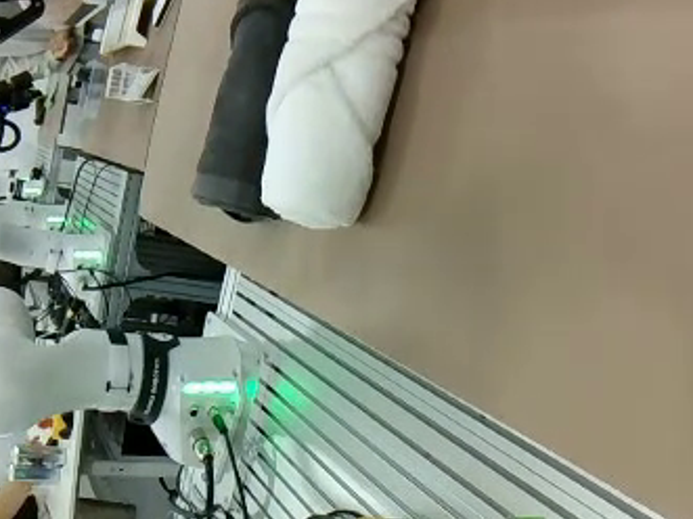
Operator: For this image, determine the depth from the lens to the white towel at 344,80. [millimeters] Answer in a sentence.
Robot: The white towel at 344,80 lies at roughly 526 mm from the camera.
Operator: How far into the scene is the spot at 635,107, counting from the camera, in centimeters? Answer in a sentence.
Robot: The distance between the lens and the spot at 635,107 is 36.2 cm.
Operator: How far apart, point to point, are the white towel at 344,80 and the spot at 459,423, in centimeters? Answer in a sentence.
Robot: The vector from the white towel at 344,80 to the spot at 459,423 has a length of 32.2 cm.
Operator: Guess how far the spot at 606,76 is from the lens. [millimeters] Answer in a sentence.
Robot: The distance between the lens and the spot at 606,76 is 383 mm.
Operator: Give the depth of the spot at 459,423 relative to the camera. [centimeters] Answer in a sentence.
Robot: Along the camera's viewing axis, the spot at 459,423 is 66.4 cm out.
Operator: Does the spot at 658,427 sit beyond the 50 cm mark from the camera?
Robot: no
